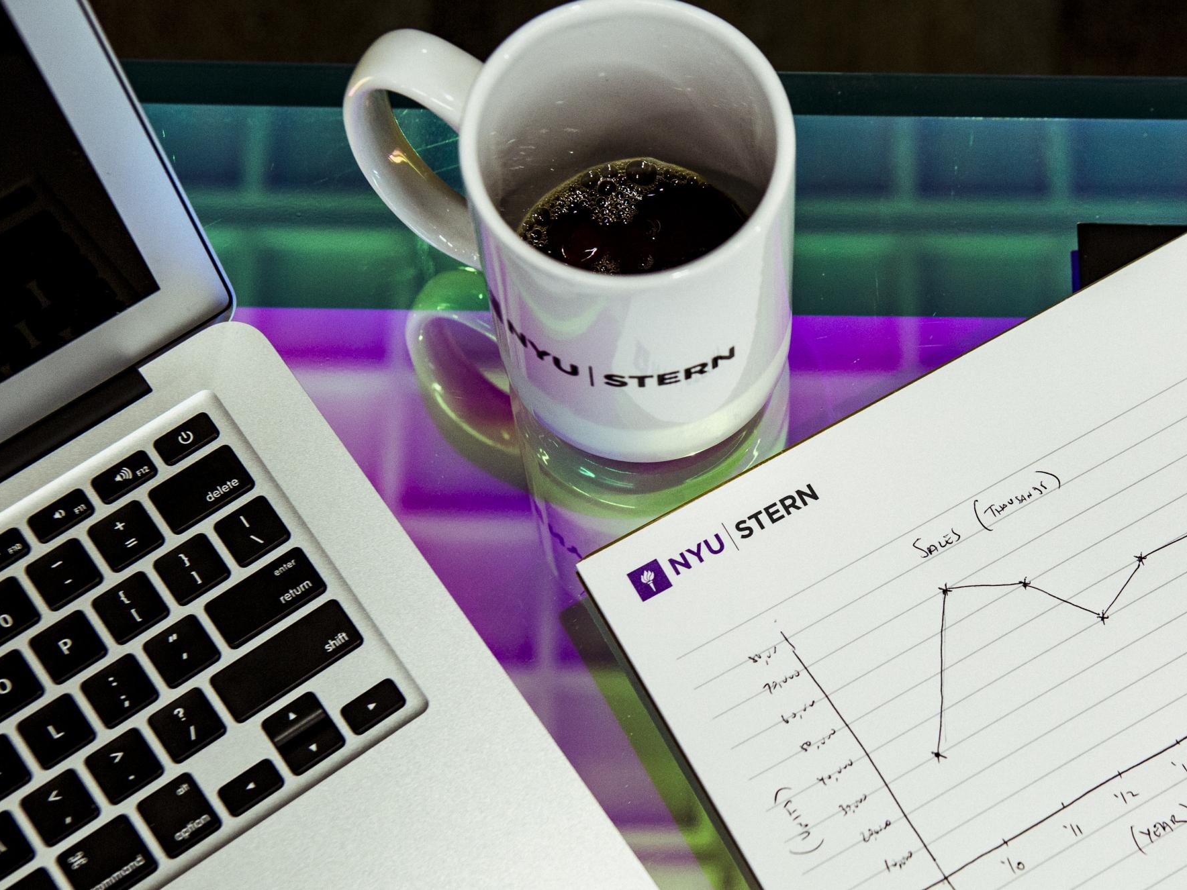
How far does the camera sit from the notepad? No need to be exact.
The notepad has a depth from the camera of 54 cm.

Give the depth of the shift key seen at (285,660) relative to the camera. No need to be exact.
The shift key seen at (285,660) sits 52 cm from the camera.

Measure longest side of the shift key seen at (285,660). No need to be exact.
The actual length of the shift key seen at (285,660) is close to 4 cm.

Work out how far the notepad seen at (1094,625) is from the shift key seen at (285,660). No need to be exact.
The estimated distance from the shift key seen at (285,660) to the notepad seen at (1094,625) is 21 cm.

